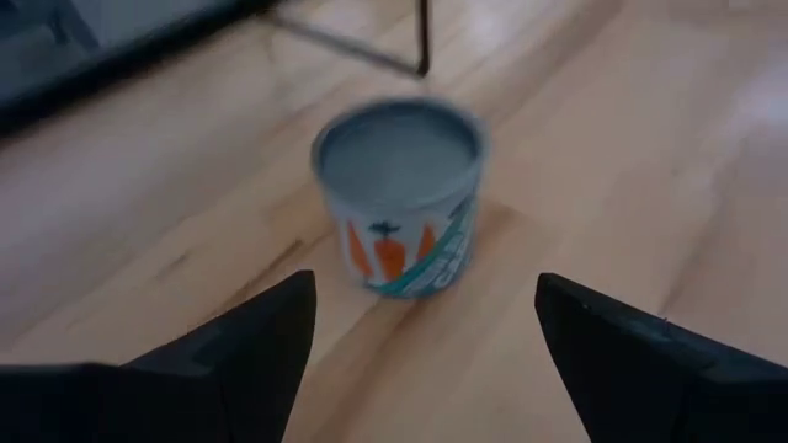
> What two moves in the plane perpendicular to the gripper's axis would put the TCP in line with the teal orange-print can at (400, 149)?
0.9 cm left, then 3.1 cm up
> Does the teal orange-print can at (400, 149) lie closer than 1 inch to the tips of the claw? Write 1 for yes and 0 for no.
0
